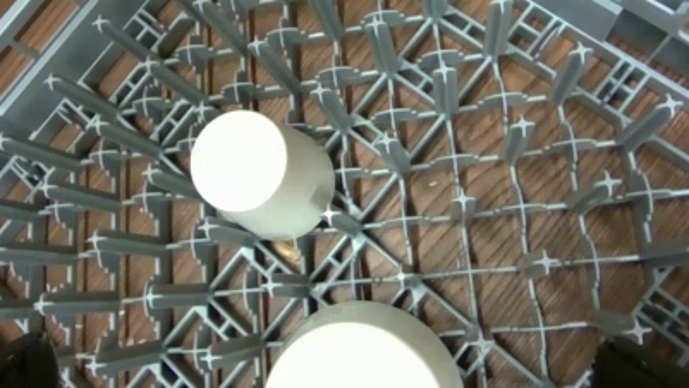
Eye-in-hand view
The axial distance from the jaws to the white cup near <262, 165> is 204 mm.
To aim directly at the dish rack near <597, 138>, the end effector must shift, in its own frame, down.
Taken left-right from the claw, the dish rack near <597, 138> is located 181 mm to the right.
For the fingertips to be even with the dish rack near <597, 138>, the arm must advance 273 mm.
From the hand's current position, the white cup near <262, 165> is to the left.
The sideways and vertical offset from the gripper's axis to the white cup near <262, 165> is 35 mm to the left and 57 mm down.
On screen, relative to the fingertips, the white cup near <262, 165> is higher.
